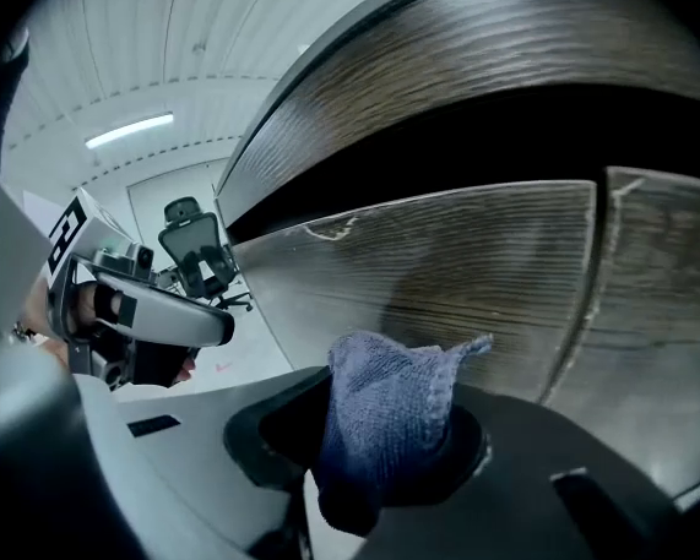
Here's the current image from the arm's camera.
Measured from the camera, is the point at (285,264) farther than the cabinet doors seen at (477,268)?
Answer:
Yep
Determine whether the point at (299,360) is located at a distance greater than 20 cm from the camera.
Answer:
Yep
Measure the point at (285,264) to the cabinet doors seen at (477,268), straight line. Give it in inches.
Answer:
Roughly 6.1 in.
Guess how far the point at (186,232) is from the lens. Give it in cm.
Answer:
Approximately 119.0 cm.
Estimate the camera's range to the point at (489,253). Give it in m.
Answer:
Somewhere near 0.062 m.
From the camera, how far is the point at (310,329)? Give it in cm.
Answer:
About 20.2 cm from the camera.
